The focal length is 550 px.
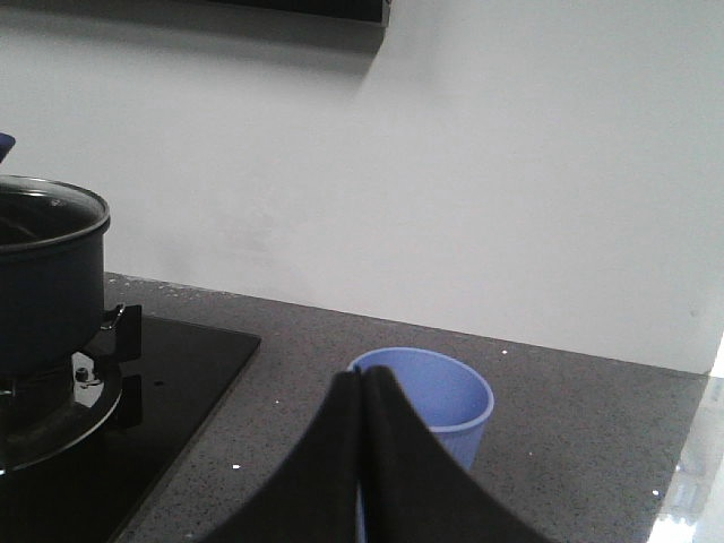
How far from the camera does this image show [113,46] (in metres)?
0.578

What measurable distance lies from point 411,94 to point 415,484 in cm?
52.8

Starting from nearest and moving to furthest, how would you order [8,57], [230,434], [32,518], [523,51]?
[32,518] → [230,434] → [523,51] → [8,57]

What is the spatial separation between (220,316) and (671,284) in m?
0.475

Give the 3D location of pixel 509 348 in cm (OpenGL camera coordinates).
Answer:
(15.2, -9.5, -59.0)

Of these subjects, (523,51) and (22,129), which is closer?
(523,51)

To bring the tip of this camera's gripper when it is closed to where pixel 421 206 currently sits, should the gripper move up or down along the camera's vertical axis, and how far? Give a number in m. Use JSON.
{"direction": "up", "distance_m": 0.089}

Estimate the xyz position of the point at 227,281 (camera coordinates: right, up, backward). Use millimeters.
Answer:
(-161, -25, -645)

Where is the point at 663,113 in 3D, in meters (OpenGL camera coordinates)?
(0.285, 0.140, -0.536)

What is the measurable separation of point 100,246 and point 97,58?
0.306 metres

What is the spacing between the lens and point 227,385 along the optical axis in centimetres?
46.3

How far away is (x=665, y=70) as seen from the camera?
52.4cm

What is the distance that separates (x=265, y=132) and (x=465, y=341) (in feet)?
1.009

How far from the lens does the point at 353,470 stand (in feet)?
0.253

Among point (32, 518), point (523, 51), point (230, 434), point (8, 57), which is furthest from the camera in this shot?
point (8, 57)

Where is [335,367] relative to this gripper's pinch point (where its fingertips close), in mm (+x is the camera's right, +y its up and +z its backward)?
(-30, -69, -400)

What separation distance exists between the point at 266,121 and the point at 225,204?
4.07 inches

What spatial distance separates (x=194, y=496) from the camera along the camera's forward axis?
351 millimetres

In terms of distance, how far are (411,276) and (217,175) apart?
240mm

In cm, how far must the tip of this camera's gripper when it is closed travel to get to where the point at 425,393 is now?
23.8

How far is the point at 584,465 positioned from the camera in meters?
0.427

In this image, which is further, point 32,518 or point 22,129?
point 22,129

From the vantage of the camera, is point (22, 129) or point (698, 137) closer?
point (698, 137)

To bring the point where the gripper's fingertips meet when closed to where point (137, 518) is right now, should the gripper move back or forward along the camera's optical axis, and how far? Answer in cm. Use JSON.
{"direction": "forward", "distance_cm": 21.1}

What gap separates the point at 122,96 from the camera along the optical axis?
592 millimetres

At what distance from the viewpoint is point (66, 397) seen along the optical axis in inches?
15.57

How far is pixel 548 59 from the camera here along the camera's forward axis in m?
0.535
